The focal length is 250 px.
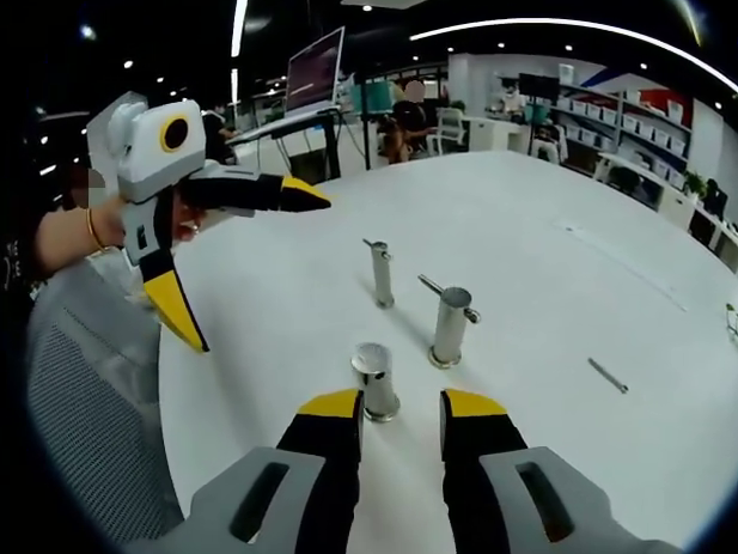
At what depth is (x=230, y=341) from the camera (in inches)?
8.63

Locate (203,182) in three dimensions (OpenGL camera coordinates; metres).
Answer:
(-0.145, 0.081, -0.174)

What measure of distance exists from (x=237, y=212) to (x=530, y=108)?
424.4 cm

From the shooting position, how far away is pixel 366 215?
1.311ft

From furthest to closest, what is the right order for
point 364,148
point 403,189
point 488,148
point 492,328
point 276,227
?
1. point 488,148
2. point 364,148
3. point 403,189
4. point 276,227
5. point 492,328

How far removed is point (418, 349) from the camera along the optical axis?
0.19 metres

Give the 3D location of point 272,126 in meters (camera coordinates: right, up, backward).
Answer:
(-0.228, 0.341, -0.474)

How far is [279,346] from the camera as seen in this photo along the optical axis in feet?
0.69

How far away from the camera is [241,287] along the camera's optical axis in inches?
11.25

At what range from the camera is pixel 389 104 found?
4.984 feet

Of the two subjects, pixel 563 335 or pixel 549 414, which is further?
pixel 563 335

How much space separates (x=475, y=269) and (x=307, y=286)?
0.613 feet

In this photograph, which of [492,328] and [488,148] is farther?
[488,148]

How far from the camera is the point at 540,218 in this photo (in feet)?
1.17

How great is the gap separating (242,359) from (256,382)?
0.03m

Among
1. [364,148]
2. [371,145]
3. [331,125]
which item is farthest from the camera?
[371,145]

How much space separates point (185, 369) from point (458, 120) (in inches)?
155.50

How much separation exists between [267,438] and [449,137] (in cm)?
394.2

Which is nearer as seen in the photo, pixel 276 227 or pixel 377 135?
pixel 276 227

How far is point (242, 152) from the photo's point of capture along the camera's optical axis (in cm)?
180.6

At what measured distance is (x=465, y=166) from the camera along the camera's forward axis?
2.036 ft

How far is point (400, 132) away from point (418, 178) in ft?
5.85

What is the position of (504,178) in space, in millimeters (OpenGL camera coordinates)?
(332, 247, -533)
